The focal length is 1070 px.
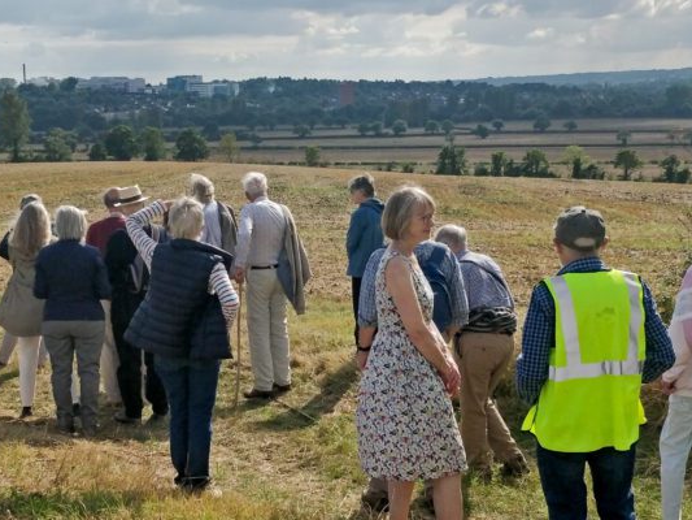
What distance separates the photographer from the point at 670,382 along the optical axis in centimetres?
534

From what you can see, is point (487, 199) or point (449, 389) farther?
point (487, 199)

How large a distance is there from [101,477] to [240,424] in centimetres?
244

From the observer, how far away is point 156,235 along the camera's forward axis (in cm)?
814

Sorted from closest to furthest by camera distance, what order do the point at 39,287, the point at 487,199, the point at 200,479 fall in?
the point at 200,479
the point at 39,287
the point at 487,199

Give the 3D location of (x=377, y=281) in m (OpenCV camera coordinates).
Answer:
(0.14, 0.10, 4.89)

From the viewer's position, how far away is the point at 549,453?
4.83 meters

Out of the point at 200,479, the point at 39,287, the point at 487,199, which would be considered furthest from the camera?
the point at 487,199

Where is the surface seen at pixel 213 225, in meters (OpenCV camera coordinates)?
(-1.08, -0.28, 8.66)

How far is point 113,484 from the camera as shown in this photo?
600cm

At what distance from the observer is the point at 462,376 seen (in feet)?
20.8

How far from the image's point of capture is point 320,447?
25.3 ft

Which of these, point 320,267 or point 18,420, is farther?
point 320,267

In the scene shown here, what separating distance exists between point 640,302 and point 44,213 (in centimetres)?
504

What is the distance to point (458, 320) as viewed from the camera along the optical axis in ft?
18.6

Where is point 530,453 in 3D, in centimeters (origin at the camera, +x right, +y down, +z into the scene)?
(132, 139, 782)

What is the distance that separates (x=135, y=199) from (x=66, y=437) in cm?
191

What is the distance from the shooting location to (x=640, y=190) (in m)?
54.2

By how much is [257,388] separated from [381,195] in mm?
37887

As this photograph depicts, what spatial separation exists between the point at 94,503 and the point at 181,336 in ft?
3.55

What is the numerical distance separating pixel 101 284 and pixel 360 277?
2.59 m

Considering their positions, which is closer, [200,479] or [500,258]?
[200,479]

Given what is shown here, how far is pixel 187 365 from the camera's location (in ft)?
20.4
